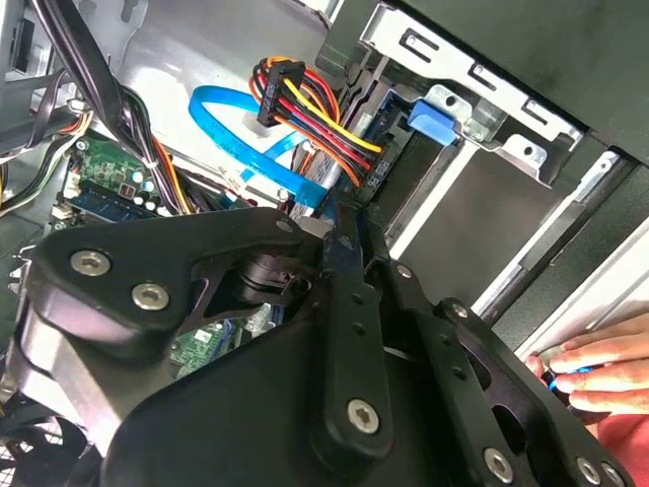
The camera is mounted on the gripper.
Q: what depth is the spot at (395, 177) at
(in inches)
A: 6.2 inches
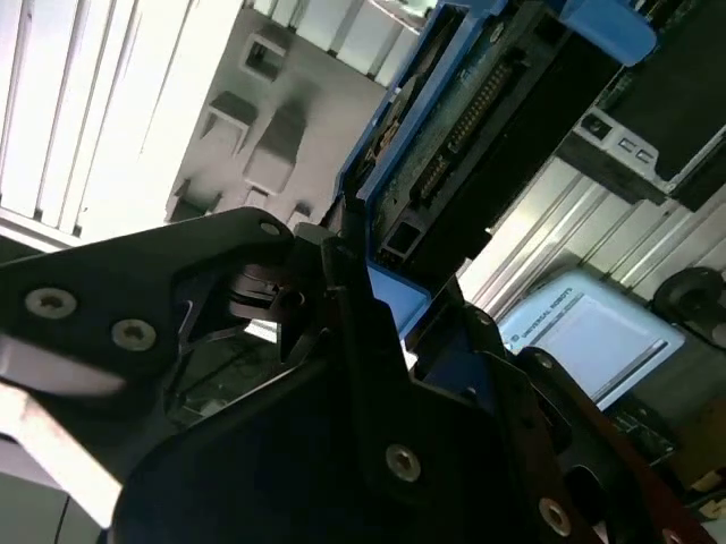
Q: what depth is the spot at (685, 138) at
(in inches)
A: 11.7 inches
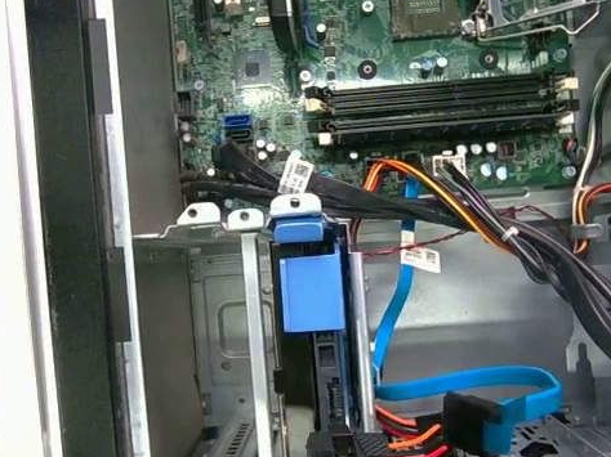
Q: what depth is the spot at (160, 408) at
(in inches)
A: 9.2 inches
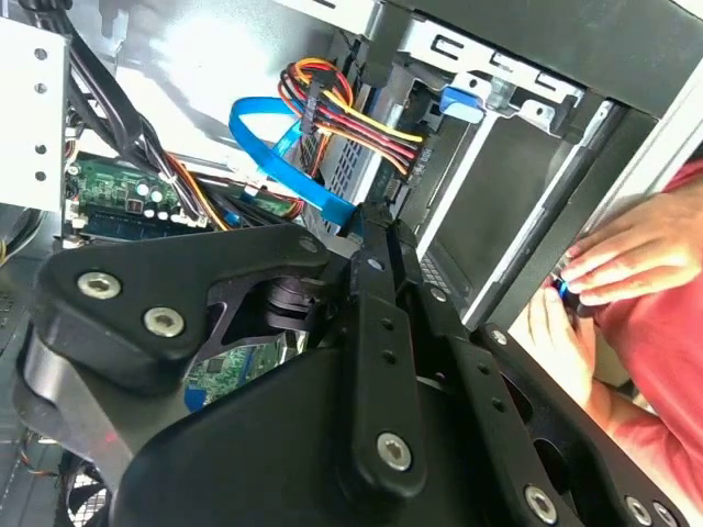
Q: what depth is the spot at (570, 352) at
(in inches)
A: 19.4 inches
